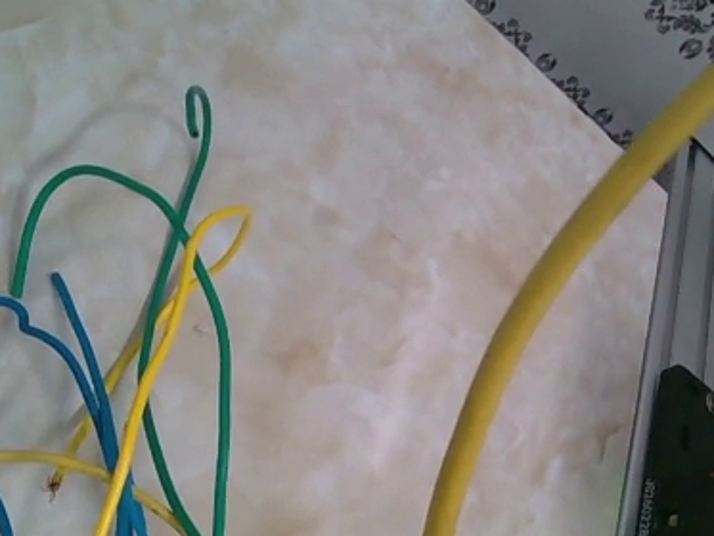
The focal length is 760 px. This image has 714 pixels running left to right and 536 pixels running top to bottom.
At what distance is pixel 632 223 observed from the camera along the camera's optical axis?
0.451 meters

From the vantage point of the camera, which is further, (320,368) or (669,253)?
(669,253)

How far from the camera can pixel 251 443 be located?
10.15 inches

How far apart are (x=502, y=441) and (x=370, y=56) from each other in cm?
19.8

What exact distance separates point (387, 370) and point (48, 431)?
0.424 feet

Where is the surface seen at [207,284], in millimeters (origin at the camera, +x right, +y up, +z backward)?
(-50, -6, -261)

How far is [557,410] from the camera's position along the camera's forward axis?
13.58 inches

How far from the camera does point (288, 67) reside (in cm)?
35.0

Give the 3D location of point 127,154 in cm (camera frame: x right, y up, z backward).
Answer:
(-8.3, 4.1, -28.5)

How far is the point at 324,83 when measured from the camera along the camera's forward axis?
35.8cm

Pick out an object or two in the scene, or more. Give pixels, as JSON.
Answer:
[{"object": "yellow cable", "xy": [483, 397]}]

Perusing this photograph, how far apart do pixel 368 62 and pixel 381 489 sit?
0.692 feet

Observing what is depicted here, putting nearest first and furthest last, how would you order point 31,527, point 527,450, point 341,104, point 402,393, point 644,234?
point 31,527, point 402,393, point 527,450, point 341,104, point 644,234

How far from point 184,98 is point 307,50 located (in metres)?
0.076

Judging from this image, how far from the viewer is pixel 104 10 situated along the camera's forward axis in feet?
1.011

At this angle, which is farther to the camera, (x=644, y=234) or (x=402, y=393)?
(x=644, y=234)

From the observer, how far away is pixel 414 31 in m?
0.414

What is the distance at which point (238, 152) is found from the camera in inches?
12.31
